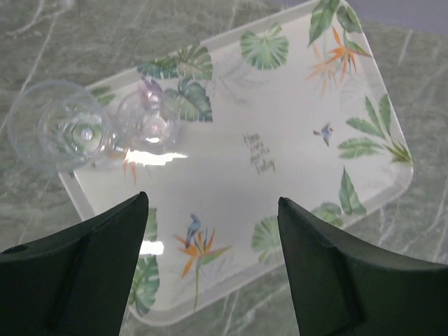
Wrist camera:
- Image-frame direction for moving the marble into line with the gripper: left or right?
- Right
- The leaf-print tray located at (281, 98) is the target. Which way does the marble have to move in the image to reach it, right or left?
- Right
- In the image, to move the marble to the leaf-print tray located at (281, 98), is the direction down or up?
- Down
